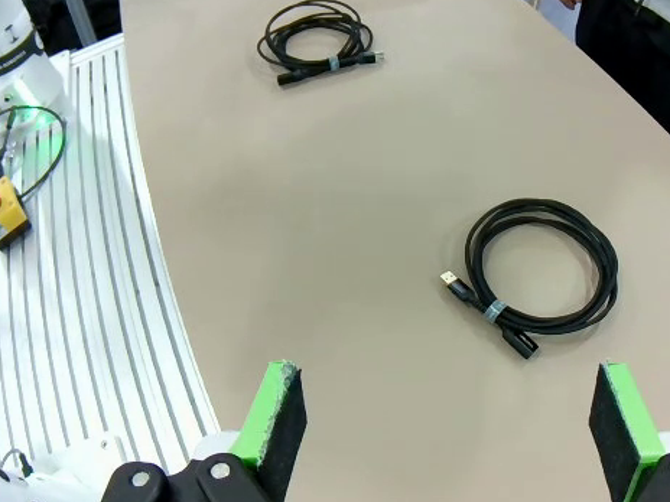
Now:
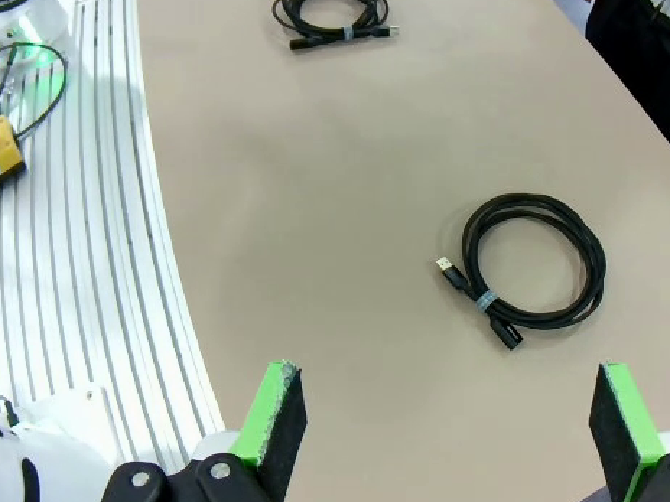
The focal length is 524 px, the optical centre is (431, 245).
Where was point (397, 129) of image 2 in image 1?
[390, 150]
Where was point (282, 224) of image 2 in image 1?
[280, 254]
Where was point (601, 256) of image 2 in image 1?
[611, 254]
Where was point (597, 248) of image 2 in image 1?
[606, 247]
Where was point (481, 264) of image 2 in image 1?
[487, 274]
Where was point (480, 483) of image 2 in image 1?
[505, 501]
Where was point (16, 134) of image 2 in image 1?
[20, 195]
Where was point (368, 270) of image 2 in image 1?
[371, 292]
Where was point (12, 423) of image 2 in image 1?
[26, 474]
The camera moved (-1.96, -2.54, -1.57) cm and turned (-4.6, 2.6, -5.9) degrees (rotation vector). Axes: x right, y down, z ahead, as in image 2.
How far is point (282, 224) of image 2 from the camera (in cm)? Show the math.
In image 1: (280, 254)
Lens distortion: small
Corrected for the turn = (280, 254) rotated by (4.6, -2.6, 5.9) degrees = (255, 195)
Disparity in y = 195 - 224 = -29 px
Pixels from centre = 195 - 245 = -50 px
Depth = (focal length * move down - pixels from centre * move ahead) / disparity = (524 * (-2.54) - (-50) * (-1.57)) / (-29) = (-1330.96 - 78.5) / (-29) = -1409.46 / (-29) = 48.6 cm
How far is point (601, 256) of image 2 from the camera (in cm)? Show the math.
In image 1: (611, 254)
Lens distortion: too large to triangulate
Depth ~ 50.9 cm
